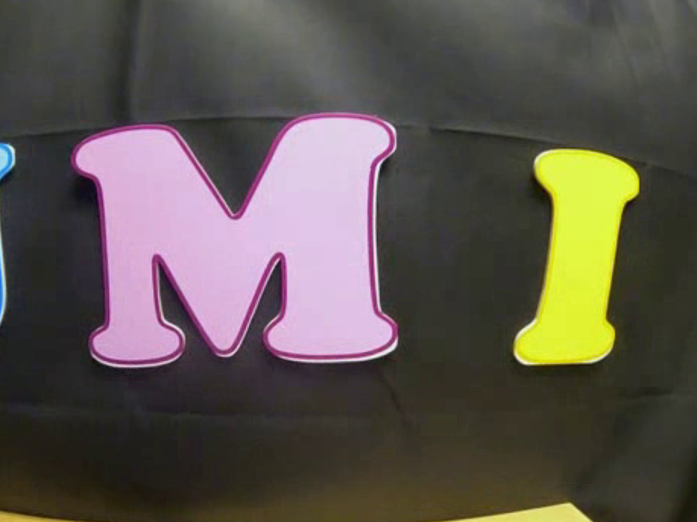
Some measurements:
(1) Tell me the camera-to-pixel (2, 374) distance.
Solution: around 531mm
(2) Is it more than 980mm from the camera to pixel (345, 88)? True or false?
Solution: false
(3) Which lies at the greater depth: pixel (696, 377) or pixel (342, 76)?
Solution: pixel (696, 377)
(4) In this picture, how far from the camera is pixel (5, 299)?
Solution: around 523mm
